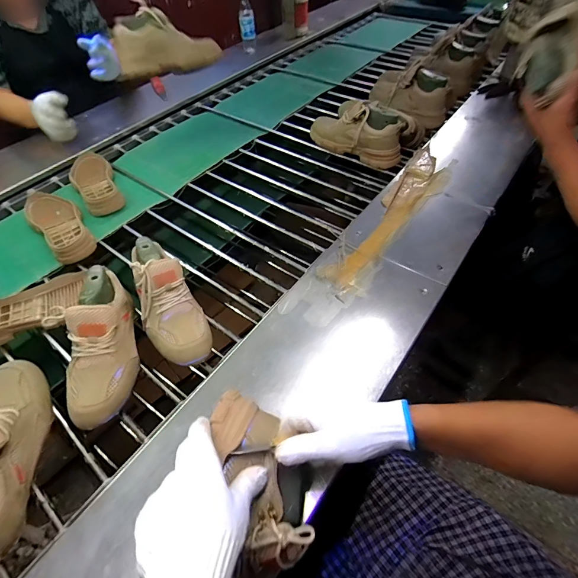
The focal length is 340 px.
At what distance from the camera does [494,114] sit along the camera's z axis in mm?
1264

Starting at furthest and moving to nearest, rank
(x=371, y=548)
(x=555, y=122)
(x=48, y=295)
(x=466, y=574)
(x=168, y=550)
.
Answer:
(x=48, y=295) > (x=555, y=122) > (x=371, y=548) > (x=466, y=574) > (x=168, y=550)

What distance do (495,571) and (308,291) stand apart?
1.564 ft

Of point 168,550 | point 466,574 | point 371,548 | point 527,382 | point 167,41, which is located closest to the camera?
point 168,550

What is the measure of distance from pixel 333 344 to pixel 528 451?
28.8cm

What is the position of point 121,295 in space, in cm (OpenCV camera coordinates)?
(-30.5, 1.1, 62.1)

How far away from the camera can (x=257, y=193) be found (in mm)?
914

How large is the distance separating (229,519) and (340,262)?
1.586ft

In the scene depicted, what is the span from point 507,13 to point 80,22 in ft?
4.527

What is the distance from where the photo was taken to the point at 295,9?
4.752ft

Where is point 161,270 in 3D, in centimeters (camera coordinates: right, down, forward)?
(-21.7, -3.1, 58.5)

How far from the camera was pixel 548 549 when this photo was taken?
0.959 m

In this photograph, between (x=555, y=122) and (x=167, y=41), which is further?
(x=167, y=41)

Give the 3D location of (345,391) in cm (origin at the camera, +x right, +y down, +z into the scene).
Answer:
(8.6, 15.5, 52.0)

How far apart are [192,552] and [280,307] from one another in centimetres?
39.2

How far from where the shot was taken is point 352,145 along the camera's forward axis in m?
0.934

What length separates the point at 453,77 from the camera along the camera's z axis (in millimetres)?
1143

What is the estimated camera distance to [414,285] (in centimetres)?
64.0

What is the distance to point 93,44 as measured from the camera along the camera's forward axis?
97.9 cm

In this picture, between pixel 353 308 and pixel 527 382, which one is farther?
pixel 527 382

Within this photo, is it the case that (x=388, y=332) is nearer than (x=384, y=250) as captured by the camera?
Yes

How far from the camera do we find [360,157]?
3.097 feet

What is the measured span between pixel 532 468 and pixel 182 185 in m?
0.933
